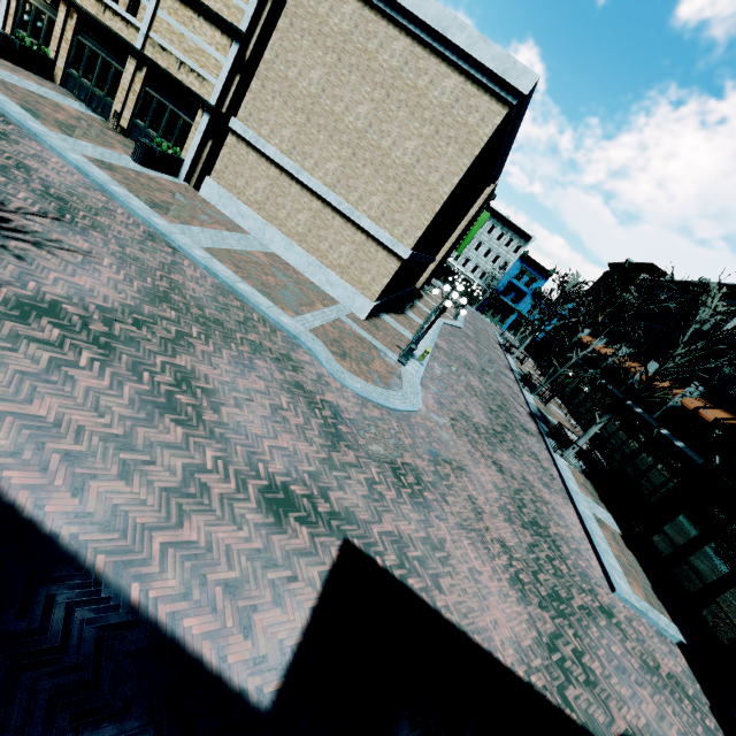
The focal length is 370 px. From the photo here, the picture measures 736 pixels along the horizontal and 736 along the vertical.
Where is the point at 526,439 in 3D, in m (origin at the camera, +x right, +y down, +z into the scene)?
(7.32, 3.33, 17.05)

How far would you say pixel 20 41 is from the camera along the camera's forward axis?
1542 cm

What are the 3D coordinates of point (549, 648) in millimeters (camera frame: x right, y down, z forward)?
(3353, 5184, 6812)

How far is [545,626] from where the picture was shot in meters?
7.25

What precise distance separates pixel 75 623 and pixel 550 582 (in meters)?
9.11

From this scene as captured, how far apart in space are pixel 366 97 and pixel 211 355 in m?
12.3

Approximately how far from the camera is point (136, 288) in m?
8.05

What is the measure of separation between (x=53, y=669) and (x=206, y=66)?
1953 cm

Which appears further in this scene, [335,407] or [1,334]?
[335,407]

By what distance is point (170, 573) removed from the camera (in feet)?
13.4

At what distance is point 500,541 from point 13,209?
12.9 metres

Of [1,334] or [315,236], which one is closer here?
[1,334]

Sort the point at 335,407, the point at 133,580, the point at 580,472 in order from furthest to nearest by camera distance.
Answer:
1. the point at 580,472
2. the point at 335,407
3. the point at 133,580

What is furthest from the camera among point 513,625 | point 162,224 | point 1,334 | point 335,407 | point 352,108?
point 352,108

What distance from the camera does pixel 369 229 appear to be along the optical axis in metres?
15.1

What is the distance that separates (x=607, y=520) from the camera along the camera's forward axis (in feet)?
47.1

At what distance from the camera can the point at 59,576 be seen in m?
3.52

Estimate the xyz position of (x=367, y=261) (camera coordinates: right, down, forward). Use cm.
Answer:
(-2, -450, 1558)

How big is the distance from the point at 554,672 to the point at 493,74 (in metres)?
16.8

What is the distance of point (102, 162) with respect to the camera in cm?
1253

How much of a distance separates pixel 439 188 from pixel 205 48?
11.2 metres

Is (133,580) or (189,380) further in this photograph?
(189,380)

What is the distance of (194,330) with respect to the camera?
26.6 feet
